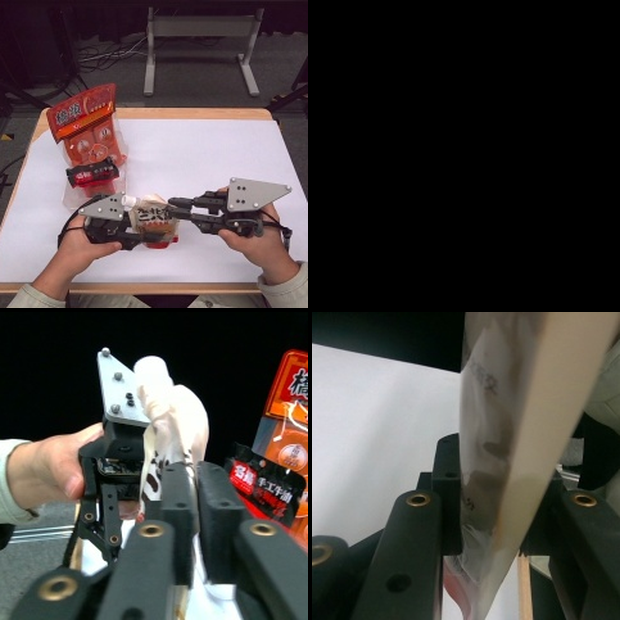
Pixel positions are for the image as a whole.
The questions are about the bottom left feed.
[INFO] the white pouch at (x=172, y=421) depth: 5 in
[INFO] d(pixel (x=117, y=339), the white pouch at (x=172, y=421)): 41 in
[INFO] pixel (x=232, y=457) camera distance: 14 in
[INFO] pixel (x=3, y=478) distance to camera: 11 in
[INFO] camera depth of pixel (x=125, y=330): 41 in
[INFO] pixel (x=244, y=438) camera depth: 54 in
